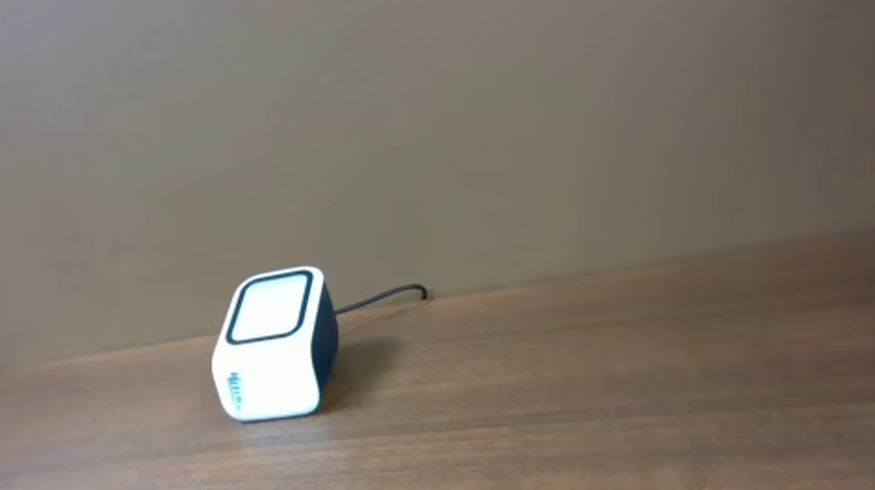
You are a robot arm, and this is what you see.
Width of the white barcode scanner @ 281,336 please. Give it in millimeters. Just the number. 101
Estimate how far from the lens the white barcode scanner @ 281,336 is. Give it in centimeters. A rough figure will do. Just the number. 49
